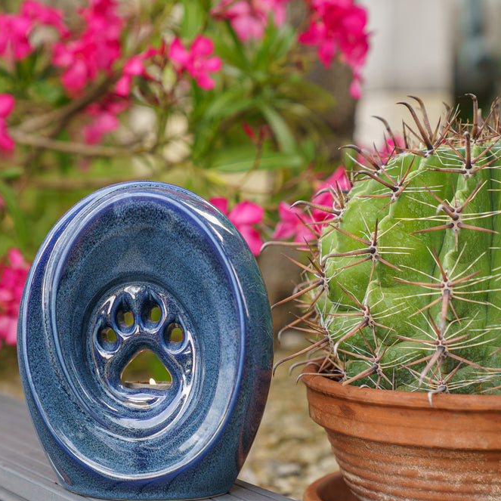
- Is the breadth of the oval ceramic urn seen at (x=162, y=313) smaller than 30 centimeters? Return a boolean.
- true
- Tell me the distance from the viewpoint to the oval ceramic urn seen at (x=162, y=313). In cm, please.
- It's 69.4 centimeters away.
